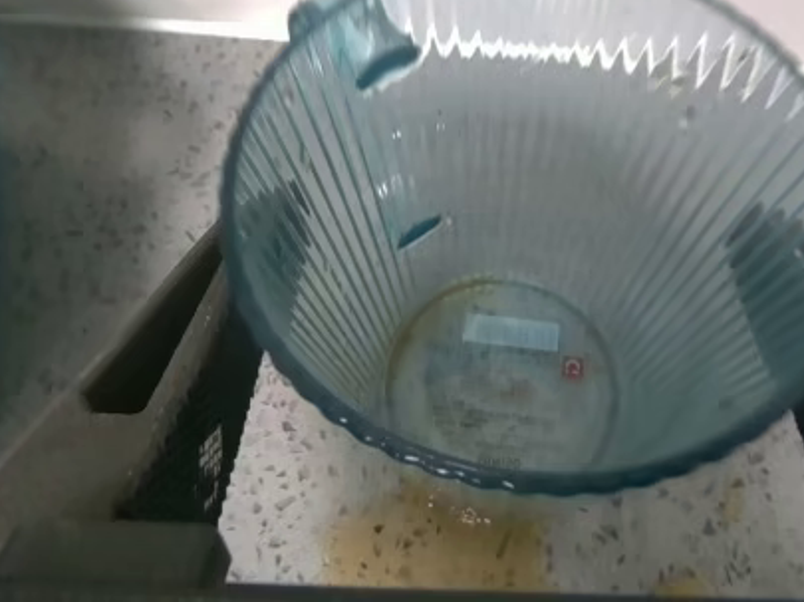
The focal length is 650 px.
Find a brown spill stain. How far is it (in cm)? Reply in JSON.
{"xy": [417, 541], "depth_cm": 16.1}
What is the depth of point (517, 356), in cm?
17.7
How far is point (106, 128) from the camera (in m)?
0.22
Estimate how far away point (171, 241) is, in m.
0.20
